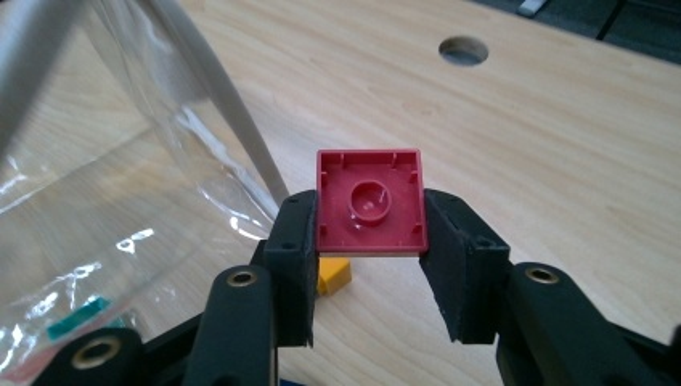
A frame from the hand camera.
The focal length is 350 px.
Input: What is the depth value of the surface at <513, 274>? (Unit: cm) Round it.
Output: The surface at <513, 274> sits about 7cm away.
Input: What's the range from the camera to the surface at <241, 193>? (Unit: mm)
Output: Around 278mm.
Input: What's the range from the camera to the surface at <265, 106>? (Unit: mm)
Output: Close to 330mm.
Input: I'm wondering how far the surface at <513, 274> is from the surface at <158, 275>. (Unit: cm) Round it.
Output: Close to 24cm.
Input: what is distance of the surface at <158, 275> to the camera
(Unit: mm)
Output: Estimated at 246mm.
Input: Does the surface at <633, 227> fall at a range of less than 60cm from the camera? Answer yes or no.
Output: Yes
